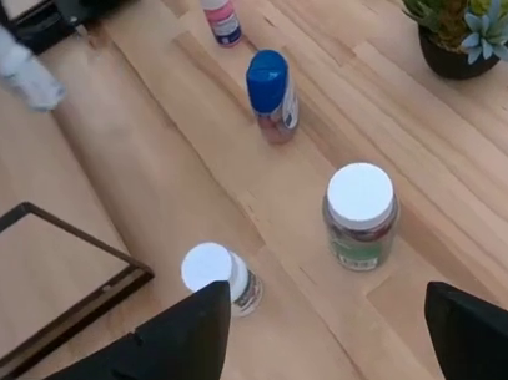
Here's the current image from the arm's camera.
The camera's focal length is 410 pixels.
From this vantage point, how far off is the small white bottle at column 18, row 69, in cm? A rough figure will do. 40 cm
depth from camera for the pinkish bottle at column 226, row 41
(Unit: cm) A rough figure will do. 54 cm
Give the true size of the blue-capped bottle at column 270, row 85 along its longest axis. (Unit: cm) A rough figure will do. 10 cm
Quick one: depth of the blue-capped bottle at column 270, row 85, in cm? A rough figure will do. 40 cm
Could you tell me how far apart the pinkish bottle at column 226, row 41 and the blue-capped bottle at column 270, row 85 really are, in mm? 190 mm
